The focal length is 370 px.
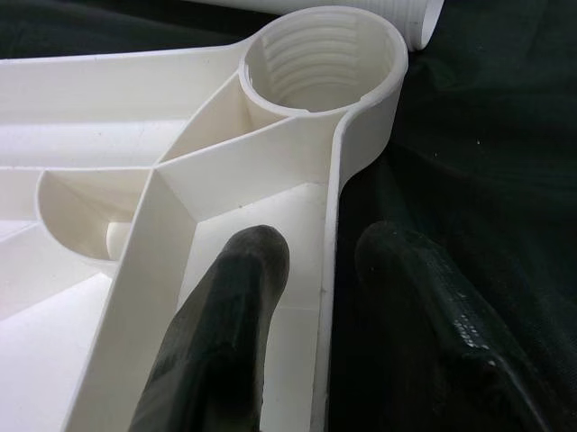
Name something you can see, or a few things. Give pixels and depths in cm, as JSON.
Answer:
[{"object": "tabletop", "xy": [298, 193], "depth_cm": 14.4}]

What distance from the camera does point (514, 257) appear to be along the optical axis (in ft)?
0.373

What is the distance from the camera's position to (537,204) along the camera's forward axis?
12.4 cm

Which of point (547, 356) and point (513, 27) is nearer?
point (547, 356)

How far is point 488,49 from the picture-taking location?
173mm

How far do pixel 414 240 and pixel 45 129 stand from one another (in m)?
0.206

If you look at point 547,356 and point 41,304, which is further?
point 41,304

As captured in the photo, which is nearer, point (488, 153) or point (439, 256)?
point (439, 256)

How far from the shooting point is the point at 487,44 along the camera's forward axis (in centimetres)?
17.5

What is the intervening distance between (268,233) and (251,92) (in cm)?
7.1

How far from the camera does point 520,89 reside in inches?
6.14

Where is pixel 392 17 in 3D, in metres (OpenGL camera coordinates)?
(0.042, 0.080, -0.151)

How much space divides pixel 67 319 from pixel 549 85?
0.708ft

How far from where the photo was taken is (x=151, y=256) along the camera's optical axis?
0.417 feet

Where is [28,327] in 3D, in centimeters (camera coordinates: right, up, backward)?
(-9.9, -4.3, -14.0)

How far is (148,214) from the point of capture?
0.128 m

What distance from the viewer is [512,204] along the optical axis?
126mm

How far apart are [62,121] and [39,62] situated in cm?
3.1
